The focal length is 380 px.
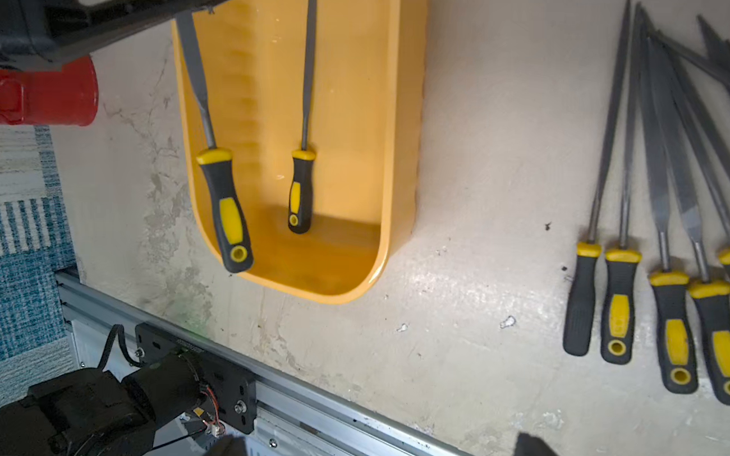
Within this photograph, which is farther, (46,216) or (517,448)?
(46,216)

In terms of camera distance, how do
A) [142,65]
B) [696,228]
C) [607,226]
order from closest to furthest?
1. [696,228]
2. [607,226]
3. [142,65]

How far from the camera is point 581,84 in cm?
20.3

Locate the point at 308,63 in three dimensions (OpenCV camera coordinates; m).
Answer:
(-0.040, -0.112, 0.285)

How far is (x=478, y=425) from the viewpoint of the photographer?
27.4cm

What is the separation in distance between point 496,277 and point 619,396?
0.098 metres

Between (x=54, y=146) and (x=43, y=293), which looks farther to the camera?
(x=43, y=293)

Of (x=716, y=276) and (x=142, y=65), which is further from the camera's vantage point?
(x=142, y=65)

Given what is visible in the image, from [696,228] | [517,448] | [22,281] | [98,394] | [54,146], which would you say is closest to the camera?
[517,448]

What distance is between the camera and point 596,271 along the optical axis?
0.704 ft

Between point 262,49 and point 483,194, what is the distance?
8.00 inches

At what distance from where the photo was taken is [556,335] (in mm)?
233

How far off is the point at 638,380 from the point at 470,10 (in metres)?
0.226

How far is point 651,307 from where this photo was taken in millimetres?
204

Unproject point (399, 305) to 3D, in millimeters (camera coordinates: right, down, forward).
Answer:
(27, 57, 290)

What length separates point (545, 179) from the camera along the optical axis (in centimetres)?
22.0

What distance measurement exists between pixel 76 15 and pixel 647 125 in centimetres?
25.4

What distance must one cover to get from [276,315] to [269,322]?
0.52 inches

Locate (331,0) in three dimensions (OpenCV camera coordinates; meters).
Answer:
(-0.022, -0.145, 0.269)

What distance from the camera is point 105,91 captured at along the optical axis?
440mm

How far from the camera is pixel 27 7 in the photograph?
0.433 ft

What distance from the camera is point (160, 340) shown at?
46.7 centimetres

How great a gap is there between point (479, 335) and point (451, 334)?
2.1 centimetres
